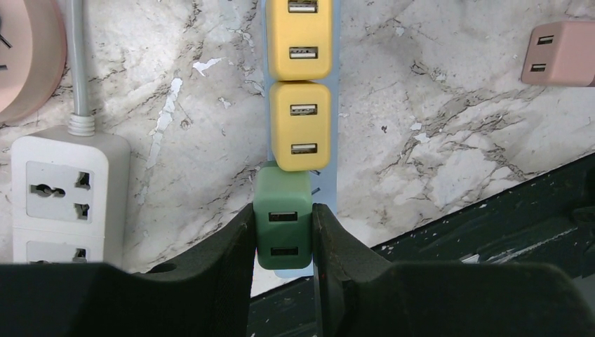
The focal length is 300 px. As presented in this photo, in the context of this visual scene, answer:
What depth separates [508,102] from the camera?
9.15 inches

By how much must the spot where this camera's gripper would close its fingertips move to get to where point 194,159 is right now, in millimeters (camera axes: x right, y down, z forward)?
(-66, -27, 59)

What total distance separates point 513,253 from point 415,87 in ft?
0.606

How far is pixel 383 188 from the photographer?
23.8 centimetres

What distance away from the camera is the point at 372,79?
211 mm

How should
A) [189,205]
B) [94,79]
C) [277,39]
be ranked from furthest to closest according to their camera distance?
[189,205] → [94,79] → [277,39]

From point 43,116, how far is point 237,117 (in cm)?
11.7

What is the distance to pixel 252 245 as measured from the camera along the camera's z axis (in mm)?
112

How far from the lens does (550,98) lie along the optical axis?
0.237m

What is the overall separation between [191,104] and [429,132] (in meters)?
0.173

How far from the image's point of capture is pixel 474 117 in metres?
0.232

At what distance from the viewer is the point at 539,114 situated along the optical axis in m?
0.240

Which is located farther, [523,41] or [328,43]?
[523,41]

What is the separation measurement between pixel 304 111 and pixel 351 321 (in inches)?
3.90

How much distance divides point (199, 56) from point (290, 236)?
0.426ft

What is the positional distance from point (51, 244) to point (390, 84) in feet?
0.784

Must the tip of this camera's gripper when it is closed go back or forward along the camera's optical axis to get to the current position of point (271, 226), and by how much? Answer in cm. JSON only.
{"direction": "back", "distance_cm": 2.0}

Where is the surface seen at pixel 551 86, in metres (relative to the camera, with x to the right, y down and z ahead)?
(0.196, -0.067, 0.234)

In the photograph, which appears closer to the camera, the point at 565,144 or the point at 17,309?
the point at 17,309

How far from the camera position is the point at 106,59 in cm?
18.2

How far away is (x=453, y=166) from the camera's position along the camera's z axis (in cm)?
24.2

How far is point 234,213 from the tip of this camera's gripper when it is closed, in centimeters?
8.7

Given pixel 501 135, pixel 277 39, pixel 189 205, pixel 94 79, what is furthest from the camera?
pixel 501 135

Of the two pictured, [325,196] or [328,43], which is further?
[325,196]

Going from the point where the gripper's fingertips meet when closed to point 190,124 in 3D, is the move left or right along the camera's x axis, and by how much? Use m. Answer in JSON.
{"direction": "left", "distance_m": 0.065}

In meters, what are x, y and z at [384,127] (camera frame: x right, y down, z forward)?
(0.061, -0.033, 0.223)

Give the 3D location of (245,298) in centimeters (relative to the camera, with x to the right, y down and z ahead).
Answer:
(-1.7, 4.0, 9.5)
